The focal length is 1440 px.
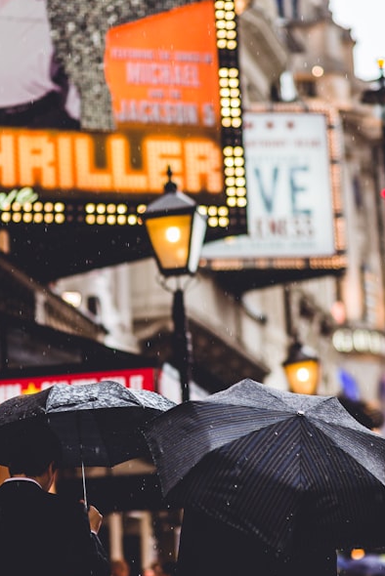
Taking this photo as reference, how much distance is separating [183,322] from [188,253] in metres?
0.55

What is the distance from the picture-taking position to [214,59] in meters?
16.6

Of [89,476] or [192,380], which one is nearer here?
[89,476]

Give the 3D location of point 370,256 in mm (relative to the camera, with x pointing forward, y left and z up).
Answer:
(60672, -7498, 1336)

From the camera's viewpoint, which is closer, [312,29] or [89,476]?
[89,476]

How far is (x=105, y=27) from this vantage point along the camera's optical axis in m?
16.0

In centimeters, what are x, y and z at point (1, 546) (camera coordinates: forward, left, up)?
(541, 72, -97)

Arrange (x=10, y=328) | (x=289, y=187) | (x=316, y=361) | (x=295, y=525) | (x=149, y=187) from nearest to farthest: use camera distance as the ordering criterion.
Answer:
(x=295, y=525) → (x=10, y=328) → (x=149, y=187) → (x=316, y=361) → (x=289, y=187)

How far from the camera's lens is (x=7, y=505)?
5464 mm

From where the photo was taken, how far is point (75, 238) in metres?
16.1

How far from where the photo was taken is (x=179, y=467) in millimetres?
6144

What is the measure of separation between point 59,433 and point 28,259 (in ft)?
35.6

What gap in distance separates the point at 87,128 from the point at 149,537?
1515cm

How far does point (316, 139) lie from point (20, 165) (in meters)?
12.0

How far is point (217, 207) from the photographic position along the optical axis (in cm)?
1612

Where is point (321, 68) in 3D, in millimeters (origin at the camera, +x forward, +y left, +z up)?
(62813, -5617, 9512)

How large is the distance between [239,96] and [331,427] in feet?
34.8

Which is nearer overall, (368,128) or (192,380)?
(192,380)

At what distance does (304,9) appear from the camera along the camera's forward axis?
216 ft

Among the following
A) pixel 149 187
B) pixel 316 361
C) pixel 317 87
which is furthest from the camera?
pixel 317 87

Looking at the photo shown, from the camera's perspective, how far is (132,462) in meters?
15.0

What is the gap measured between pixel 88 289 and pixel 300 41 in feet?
133

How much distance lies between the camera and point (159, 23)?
643 inches
